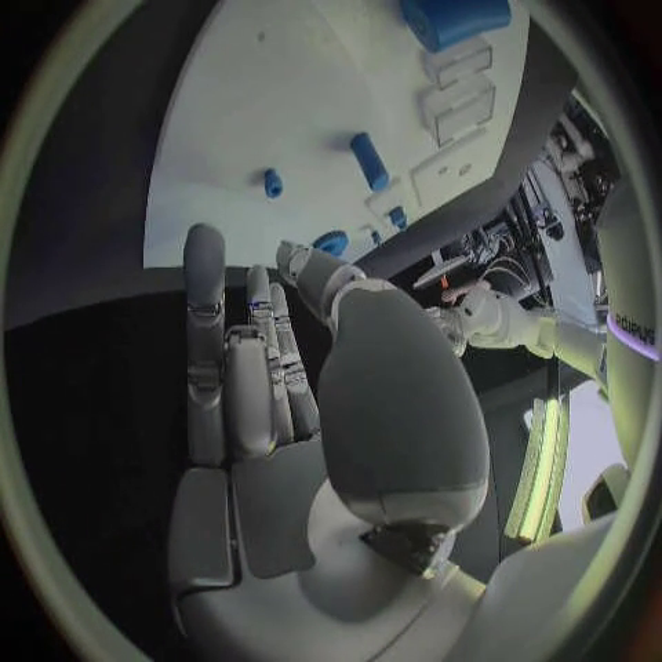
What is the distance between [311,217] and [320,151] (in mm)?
82

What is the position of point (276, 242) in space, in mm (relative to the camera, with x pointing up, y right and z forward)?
(91, -63, 223)

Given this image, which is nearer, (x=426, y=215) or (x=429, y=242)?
(x=426, y=215)

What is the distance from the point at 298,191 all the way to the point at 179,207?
10.6 centimetres

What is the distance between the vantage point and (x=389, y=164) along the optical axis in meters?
0.16

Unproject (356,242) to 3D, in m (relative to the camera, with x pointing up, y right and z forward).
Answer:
(0.130, 0.057, 0.322)

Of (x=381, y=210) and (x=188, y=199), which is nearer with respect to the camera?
(x=188, y=199)

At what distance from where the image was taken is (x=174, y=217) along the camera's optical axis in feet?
0.37

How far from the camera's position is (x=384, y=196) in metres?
0.21

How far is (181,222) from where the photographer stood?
4.78 inches

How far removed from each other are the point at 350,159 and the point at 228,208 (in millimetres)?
116

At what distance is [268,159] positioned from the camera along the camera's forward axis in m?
0.11

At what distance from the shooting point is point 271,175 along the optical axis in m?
0.12

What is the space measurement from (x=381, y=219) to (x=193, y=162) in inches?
10.26

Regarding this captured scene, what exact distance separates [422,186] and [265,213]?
21.4cm

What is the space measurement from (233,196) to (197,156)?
4.6 centimetres

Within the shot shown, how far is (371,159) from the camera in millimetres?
111

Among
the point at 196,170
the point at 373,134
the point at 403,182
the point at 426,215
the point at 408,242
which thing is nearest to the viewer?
the point at 196,170

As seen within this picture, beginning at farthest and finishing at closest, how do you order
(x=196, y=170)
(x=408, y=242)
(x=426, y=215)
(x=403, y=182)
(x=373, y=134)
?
1. (x=408, y=242)
2. (x=426, y=215)
3. (x=403, y=182)
4. (x=373, y=134)
5. (x=196, y=170)

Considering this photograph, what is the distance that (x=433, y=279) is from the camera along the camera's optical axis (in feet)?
5.16

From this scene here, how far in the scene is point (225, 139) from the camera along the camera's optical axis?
8.4cm

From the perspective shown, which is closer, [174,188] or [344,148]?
[174,188]

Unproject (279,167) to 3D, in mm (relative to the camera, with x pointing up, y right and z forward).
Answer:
(104, -37, 123)
